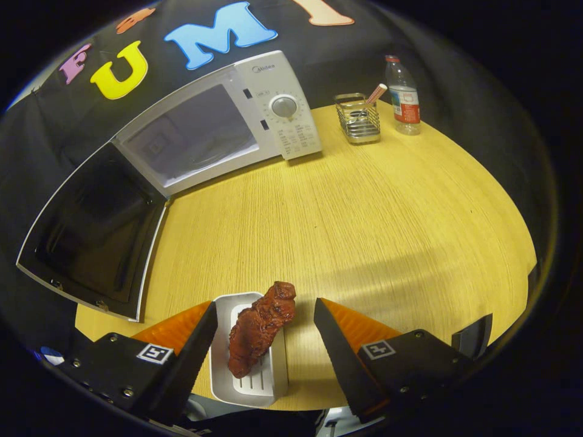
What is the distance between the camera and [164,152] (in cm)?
33.8

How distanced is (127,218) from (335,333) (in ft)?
1.41

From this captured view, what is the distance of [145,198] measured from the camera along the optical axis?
374 millimetres

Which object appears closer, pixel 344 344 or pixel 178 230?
pixel 344 344

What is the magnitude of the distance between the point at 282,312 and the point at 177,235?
0.32 meters

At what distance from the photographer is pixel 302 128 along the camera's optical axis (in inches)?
12.24

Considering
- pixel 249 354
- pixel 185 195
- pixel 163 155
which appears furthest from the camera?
pixel 185 195

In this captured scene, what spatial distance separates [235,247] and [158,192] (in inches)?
11.80

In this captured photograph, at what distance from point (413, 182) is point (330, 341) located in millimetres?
278

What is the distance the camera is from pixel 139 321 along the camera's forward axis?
0.24 m

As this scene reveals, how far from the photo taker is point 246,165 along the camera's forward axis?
0.42m

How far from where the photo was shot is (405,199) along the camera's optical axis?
25.2cm

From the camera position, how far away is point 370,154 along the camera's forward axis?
13.08 inches

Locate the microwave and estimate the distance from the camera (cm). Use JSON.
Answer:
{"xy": [235, 122], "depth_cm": 30.8}

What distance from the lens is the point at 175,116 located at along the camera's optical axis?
0.875 ft

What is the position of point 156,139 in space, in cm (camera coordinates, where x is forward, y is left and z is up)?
(30.0, 26.0, 18.8)

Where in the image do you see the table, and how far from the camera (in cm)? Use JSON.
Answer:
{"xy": [357, 206], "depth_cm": 27.3}

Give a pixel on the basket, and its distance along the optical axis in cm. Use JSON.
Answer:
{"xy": [357, 119], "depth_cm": 32.5}

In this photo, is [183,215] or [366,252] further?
[183,215]

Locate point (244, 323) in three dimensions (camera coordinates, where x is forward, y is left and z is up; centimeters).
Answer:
(15.9, 4.1, -11.3)
